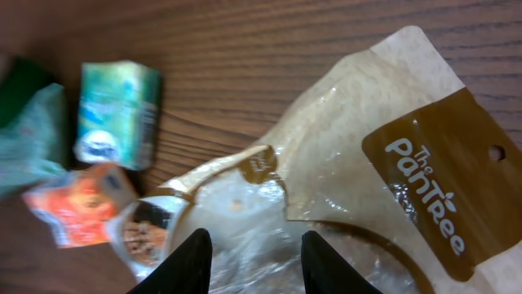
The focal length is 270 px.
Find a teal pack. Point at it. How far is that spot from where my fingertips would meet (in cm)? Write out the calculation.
Where the fingertips would meet: pixel (258, 243), depth ≈ 9.5 cm
Teal pack: pixel (120, 84), depth ≈ 18.6 cm
Forward = object depth - fingertip depth = 18.6 - 9.5 = 9.1 cm
Right of the fingertips ≈ -9.7 cm
Down from the fingertips ≈ -7.8 cm
Straight-line distance = sqrt(forward^2 + right^2 + down^2) = sqrt(9.1^2 + (-9.7)^2 + (-7.8)^2) = 15.4 cm
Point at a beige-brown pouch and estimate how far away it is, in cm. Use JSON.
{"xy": [383, 138], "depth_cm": 12.2}
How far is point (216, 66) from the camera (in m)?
0.189
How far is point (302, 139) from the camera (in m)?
0.133
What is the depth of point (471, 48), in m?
0.134
